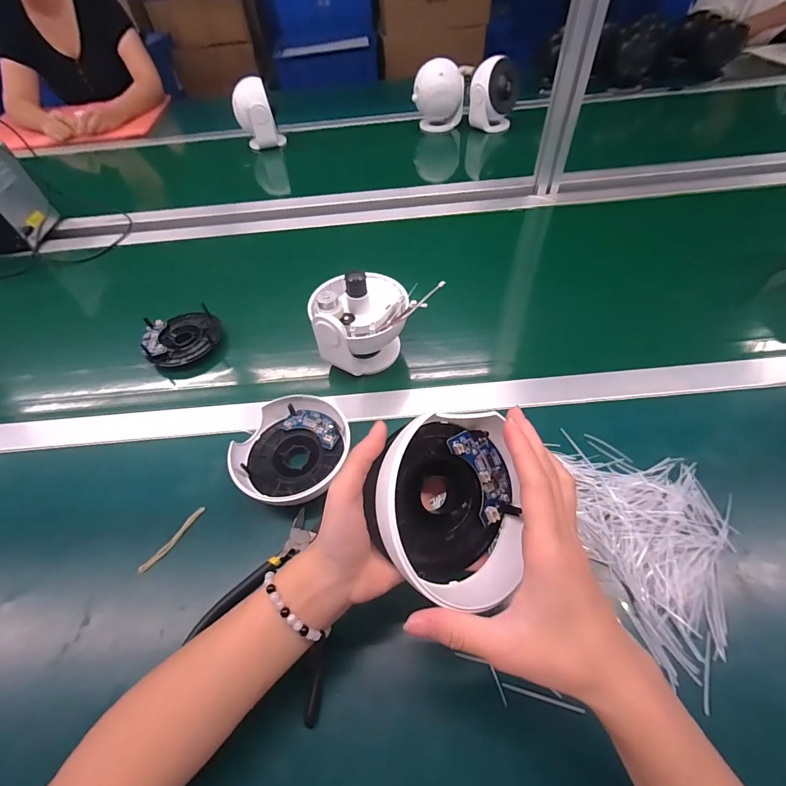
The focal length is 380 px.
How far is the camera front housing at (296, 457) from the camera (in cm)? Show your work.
Edge pixels: (228, 449), (349, 449)
Actual size ≈ 12.4 cm
Size in pixels = 349 - 228 = 121 px
Distance from the camera = focal length · actual size / size in pixels = 380 · 12.4 / 121 = 38.9 cm
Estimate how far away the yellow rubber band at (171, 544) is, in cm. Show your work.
Edge pixels: (205, 507), (139, 573)
Actual size ≈ 8.8 cm
Size in pixels = √((205 - 139)² + (573 - 507)²) = 93 px
Distance from the camera = focal length · actual size / size in pixels = 380 · 8.8 / 93 = 36.0 cm
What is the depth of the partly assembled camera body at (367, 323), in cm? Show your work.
Edge pixels: (307, 305), (427, 305)
Actual size ≈ 14.7 cm
Size in pixels = 427 - 307 = 120 px
Distance from the camera = focal length · actual size / size in pixels = 380 · 14.7 / 120 = 46.5 cm
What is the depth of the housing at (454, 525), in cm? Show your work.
Edge pixels: (447, 413), (447, 608)
Actual size ≈ 12.8 cm
Size in pixels = 608 - 413 = 195 px
Distance from the camera = focal length · actual size / size in pixels = 380 · 12.8 / 195 = 24.9 cm
